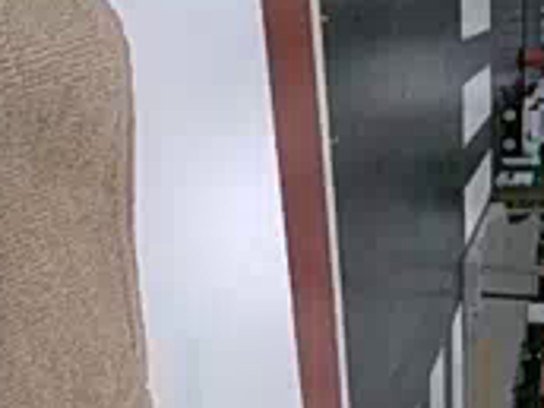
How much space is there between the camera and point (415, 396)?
15.752 feet

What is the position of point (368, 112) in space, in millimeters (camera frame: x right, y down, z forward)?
(492, -475, 3719)

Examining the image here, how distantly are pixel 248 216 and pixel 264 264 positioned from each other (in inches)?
1.41

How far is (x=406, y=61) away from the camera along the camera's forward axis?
442.7cm

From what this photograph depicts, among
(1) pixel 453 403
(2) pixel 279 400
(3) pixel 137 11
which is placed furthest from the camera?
(1) pixel 453 403

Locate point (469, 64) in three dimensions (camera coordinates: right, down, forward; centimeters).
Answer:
(180.9, -128.0, 671.0)

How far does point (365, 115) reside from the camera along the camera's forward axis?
364.3 centimetres

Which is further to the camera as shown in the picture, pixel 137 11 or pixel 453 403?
pixel 453 403

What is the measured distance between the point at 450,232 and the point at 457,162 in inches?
24.32

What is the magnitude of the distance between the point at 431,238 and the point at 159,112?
508.7cm

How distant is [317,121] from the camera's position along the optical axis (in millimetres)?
3002

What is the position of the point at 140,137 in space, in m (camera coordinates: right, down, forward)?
(-0.059, -0.030, 0.306)

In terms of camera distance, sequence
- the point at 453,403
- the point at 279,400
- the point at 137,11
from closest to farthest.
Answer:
1. the point at 137,11
2. the point at 279,400
3. the point at 453,403

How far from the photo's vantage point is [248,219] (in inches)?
15.91

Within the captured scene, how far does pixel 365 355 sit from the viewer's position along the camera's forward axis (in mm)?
3729

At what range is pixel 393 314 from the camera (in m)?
4.25

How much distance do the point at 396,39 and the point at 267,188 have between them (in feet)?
13.18

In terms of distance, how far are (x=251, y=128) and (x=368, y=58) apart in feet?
11.21

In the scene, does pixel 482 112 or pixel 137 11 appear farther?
pixel 482 112

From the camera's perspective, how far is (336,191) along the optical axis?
10.637 feet

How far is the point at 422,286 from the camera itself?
16.281 ft

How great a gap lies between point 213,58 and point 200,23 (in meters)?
0.02
